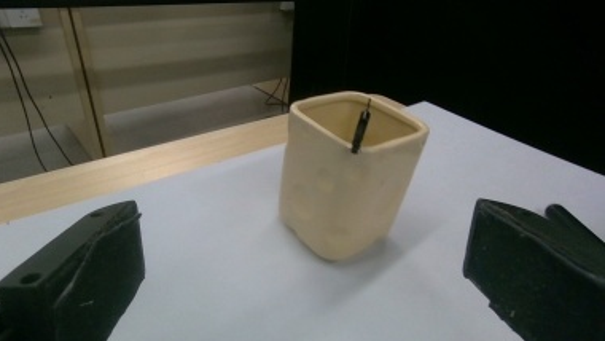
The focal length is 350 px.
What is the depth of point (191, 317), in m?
0.231
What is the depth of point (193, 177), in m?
0.357
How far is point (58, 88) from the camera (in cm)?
120.7
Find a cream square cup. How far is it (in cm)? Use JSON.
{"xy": [343, 187], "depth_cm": 22.9}
